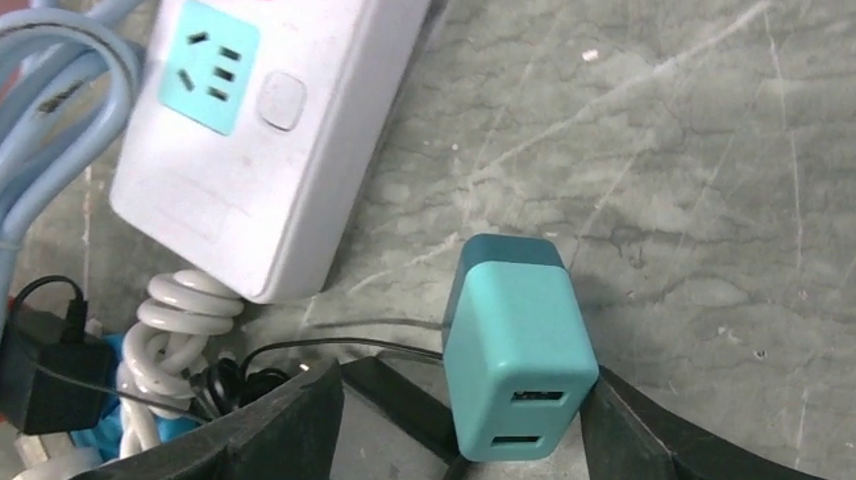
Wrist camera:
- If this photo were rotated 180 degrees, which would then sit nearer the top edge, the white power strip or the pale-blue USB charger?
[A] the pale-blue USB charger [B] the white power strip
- A
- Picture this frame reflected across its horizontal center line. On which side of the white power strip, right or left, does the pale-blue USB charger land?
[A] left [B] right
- B
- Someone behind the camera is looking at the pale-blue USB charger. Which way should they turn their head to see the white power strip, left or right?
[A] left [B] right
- A
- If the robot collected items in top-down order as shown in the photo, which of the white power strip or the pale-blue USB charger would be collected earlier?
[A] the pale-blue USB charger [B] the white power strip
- B
